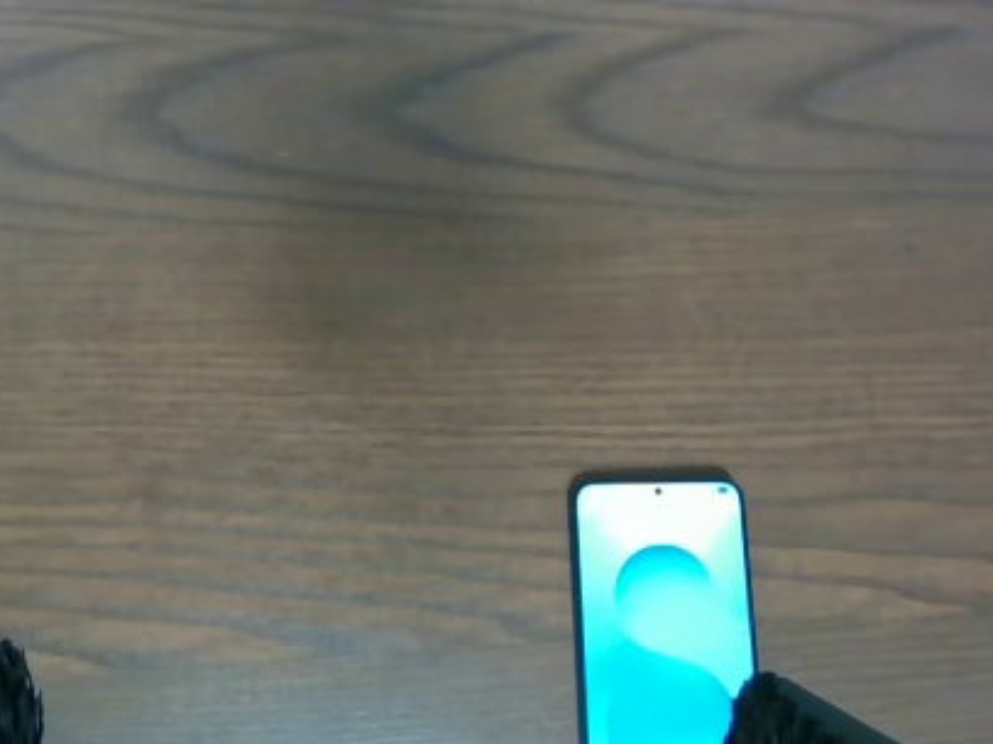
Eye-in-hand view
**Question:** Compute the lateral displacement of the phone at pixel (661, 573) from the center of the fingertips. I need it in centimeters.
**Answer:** 11.8 centimeters right

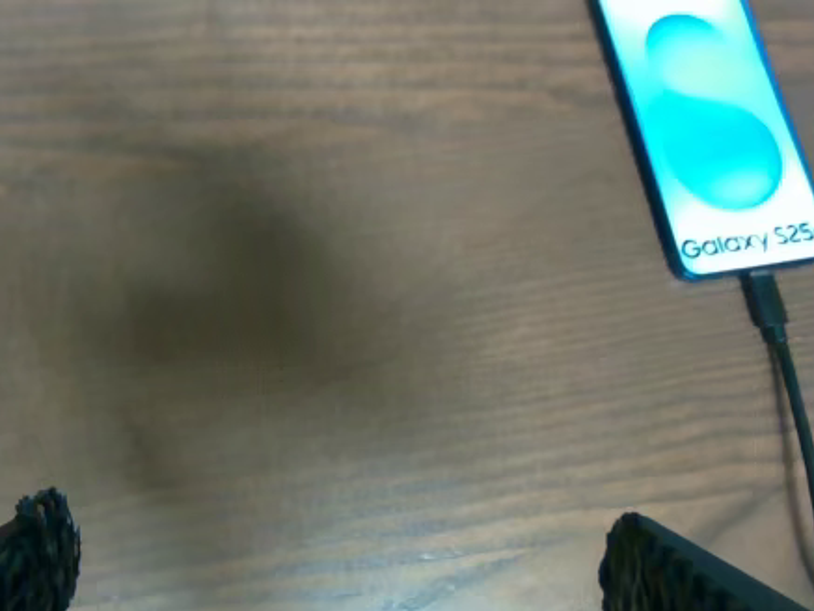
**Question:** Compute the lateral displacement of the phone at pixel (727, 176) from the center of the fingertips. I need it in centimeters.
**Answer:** 17.3 centimeters right

